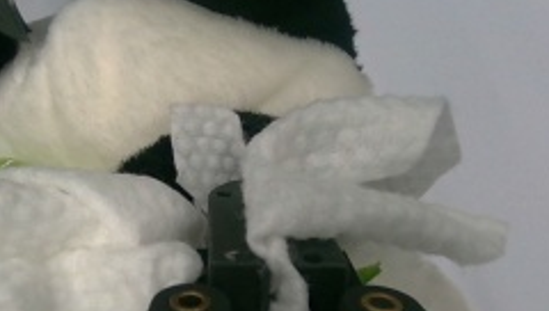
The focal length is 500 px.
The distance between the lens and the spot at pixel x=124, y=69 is 132 mm.
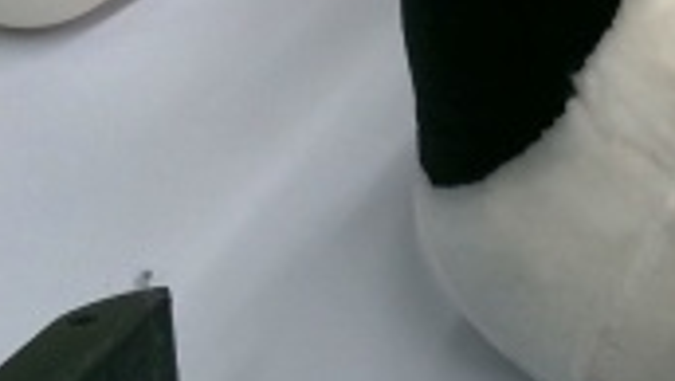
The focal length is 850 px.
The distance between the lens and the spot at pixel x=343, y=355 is 225 mm.
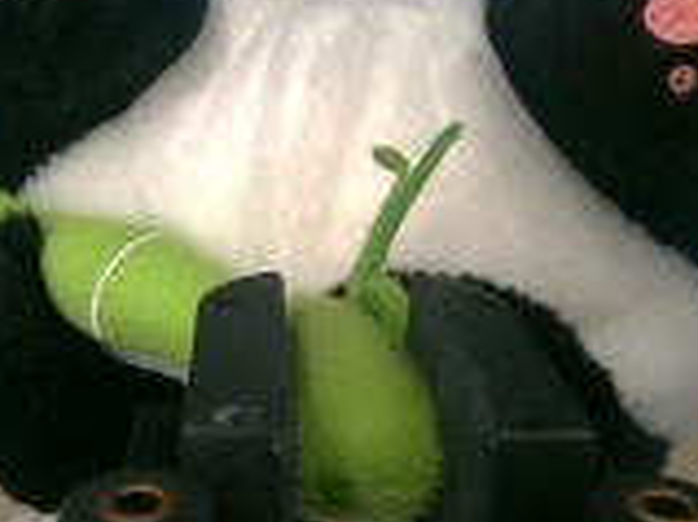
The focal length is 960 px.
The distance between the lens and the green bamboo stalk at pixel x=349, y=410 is 90 mm.
